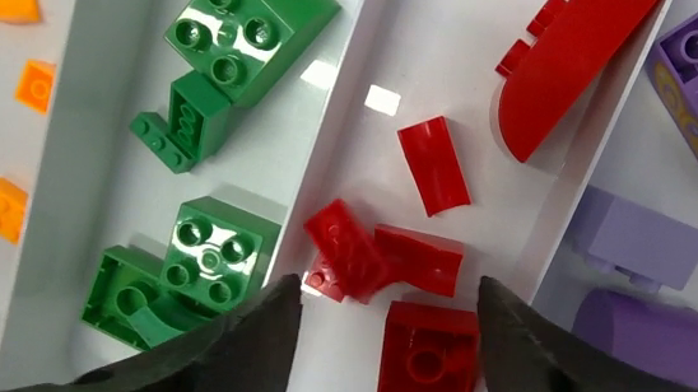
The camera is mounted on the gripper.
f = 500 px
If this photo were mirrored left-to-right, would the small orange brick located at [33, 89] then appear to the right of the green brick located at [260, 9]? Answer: yes
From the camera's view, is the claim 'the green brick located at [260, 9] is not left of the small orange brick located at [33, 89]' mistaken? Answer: no
